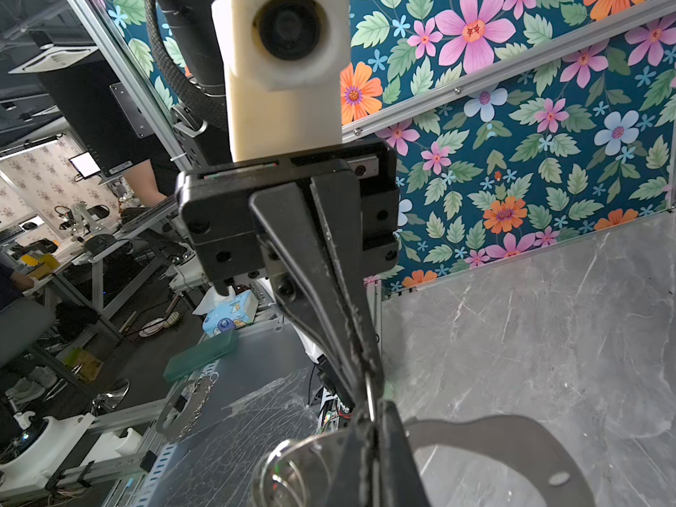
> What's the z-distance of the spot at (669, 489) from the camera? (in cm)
It's roughly 32.8 centimetres from the lens.
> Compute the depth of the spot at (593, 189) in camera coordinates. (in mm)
The camera is 662 millimetres from the spot at (593, 189).
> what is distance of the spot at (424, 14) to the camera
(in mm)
It's about 544 millimetres away.
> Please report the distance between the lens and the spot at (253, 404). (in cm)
About 71.9 centimetres from the camera.
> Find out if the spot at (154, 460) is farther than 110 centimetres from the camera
no
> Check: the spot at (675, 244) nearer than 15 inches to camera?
no
